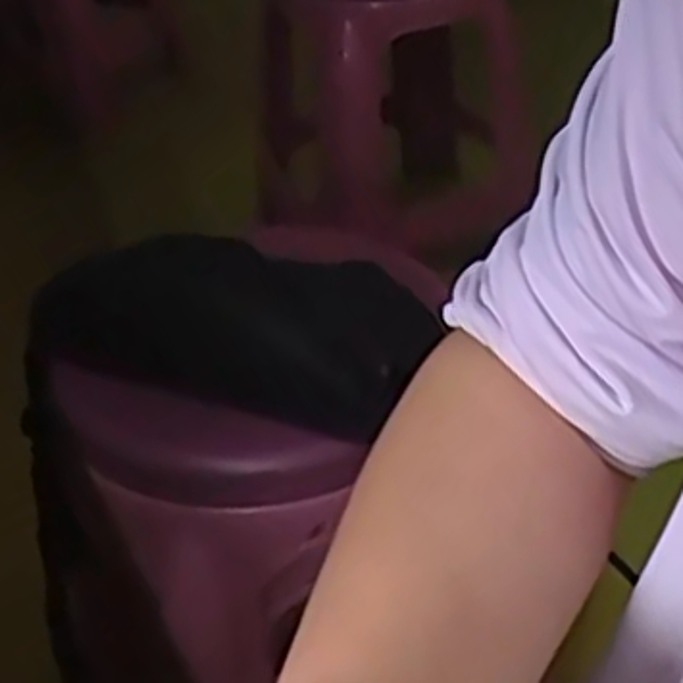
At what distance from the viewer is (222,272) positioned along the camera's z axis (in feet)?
2.40

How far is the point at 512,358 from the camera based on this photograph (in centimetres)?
34.3

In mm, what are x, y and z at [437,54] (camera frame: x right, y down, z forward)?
(150, -441, 1863)

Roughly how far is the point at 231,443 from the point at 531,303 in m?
0.44

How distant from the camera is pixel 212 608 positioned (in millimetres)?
801

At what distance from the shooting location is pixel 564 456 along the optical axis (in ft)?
1.11

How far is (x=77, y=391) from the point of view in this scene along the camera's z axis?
746 mm

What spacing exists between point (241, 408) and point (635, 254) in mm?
491

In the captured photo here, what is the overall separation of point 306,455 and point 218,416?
0.199ft

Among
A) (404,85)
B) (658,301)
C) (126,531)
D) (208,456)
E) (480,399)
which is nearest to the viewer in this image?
(658,301)

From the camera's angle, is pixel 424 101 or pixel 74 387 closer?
pixel 74 387

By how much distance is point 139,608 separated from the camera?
0.87 m

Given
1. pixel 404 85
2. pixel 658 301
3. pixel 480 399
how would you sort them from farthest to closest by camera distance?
pixel 404 85 > pixel 480 399 > pixel 658 301

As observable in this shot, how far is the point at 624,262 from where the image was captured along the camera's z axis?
297 millimetres

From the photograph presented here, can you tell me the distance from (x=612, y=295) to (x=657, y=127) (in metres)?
0.05

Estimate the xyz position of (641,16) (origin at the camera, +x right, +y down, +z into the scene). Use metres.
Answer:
(0.071, -0.077, 0.283)

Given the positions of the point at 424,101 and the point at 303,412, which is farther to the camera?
the point at 424,101

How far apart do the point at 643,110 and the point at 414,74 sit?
5.325ft

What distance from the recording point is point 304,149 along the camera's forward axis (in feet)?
5.85

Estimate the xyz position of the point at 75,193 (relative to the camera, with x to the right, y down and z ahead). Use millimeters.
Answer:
(-390, -217, 1830)

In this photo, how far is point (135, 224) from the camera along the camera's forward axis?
1887 mm

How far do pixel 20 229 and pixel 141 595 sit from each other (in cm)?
102.3

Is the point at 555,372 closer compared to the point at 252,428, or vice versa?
the point at 555,372
